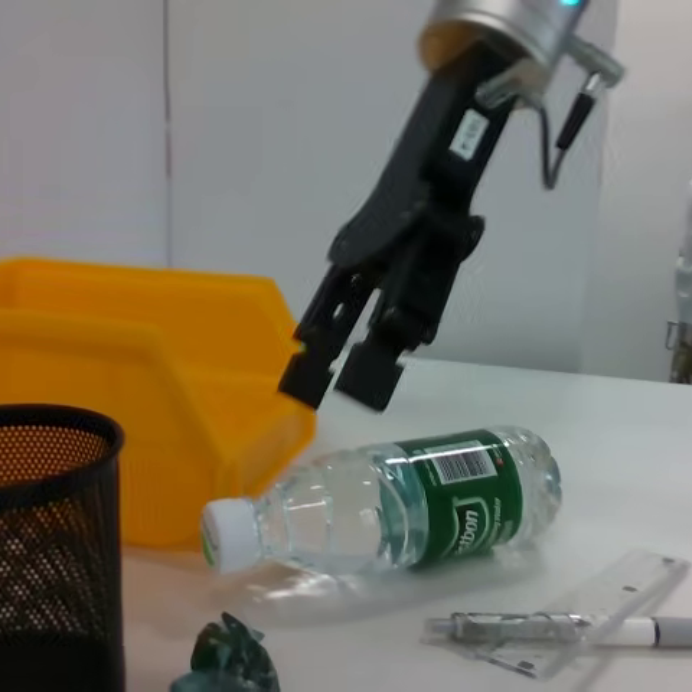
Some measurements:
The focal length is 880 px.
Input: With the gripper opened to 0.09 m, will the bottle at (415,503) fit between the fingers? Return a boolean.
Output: True
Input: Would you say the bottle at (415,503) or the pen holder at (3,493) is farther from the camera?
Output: The bottle.
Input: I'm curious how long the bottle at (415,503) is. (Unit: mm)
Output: My estimate is 175 mm.
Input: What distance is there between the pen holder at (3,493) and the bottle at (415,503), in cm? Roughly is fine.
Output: The distance is about 20 cm.
